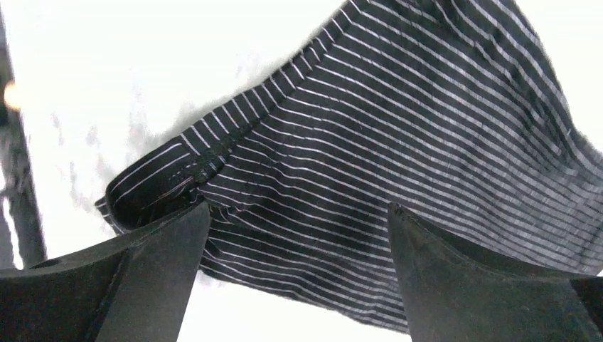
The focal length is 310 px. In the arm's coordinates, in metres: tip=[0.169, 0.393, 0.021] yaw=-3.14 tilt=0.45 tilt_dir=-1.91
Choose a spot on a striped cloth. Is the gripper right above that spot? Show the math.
Striped cloth: pixel (411, 115)
Where the gripper would land: (293, 201)
Offset right in the image ≈ 0.058 m
Offset up in the image ≈ 0.041 m
Image right, in the arm's axes = (cos(yaw), sin(yaw)) = (cos(-3.14), sin(-3.14)) = (-1.000, -0.002)
Image up, in the arm's axes = (-sin(yaw), cos(yaw)) = (0.002, -1.000)
Move = offset right * image right + offset up * image up = 0.058 * (-1.000, -0.002) + 0.041 * (0.002, -1.000) = (-0.058, -0.041) m
Goal = tip + move = (0.169, 0.393) + (-0.058, -0.041) = (0.111, 0.352) m
Length of the move = sqrt((-0.058)^2 + (-0.041)^2) = 0.071 m
Lined up (within 0.02 m)? 0.071 >= 0.02, so no
